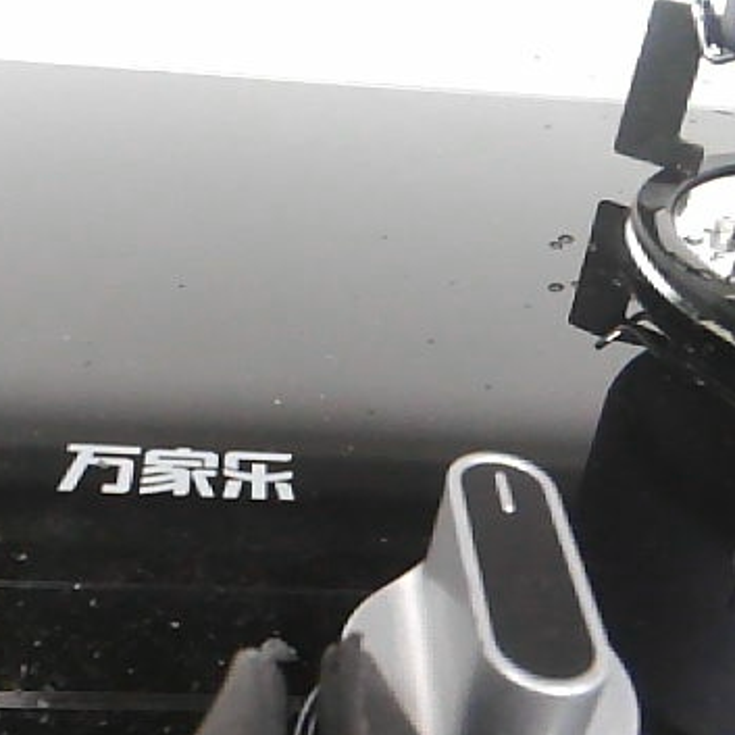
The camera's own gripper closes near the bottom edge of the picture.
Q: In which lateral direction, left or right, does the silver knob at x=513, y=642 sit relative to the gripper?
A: Pretty sure it's right.
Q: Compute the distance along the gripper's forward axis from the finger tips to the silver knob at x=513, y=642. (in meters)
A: The silver knob at x=513, y=642: 0.008 m.
